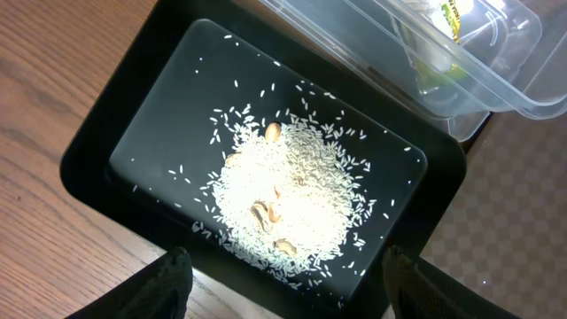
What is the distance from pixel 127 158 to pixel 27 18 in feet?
0.495

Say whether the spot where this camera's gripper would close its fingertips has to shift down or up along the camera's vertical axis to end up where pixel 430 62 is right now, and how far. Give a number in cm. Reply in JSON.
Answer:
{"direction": "up", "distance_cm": 9.8}

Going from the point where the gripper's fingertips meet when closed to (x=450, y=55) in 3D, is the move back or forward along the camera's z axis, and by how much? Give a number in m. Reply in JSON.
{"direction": "forward", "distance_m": 0.064}

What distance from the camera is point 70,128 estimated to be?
251 mm

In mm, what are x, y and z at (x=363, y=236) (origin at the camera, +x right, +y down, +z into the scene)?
(70, 68, 258)

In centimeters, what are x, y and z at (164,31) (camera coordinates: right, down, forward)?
(-9.8, -10.4, 23.1)

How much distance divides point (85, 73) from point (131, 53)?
71mm

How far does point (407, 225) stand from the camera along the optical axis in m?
0.248

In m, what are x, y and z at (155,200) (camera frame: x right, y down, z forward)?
(-0.114, 0.035, 0.251)

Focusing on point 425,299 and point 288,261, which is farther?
point 288,261

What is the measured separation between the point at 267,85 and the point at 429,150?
0.153 m

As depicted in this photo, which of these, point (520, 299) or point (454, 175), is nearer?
point (454, 175)

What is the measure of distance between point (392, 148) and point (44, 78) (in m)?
0.314

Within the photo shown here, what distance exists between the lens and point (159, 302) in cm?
7.2

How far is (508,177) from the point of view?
10.39 inches

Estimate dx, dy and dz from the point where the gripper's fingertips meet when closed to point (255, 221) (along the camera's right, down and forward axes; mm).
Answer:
(-25, 20, 157)

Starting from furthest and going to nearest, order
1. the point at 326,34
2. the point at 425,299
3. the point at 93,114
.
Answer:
the point at 326,34 → the point at 93,114 → the point at 425,299

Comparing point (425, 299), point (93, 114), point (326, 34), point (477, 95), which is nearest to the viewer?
point (425, 299)

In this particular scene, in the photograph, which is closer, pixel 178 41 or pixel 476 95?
pixel 476 95

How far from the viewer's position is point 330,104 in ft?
0.841

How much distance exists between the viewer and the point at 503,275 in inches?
10.40

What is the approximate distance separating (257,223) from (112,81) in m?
0.159

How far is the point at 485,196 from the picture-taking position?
26.3cm

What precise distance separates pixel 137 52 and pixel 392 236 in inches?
10.26

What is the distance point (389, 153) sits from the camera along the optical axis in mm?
259

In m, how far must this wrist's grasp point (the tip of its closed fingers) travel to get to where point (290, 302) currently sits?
0.177

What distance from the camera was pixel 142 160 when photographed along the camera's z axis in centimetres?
25.0
